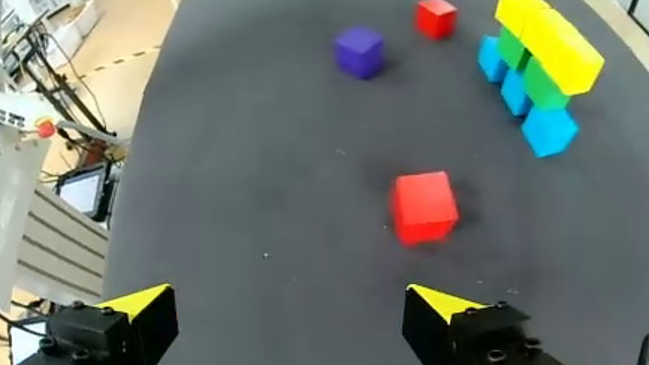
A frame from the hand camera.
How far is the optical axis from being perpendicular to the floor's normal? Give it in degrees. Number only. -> 60
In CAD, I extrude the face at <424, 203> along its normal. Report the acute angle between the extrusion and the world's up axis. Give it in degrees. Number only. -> 0
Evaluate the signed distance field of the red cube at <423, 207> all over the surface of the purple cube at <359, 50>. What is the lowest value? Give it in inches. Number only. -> 4.5
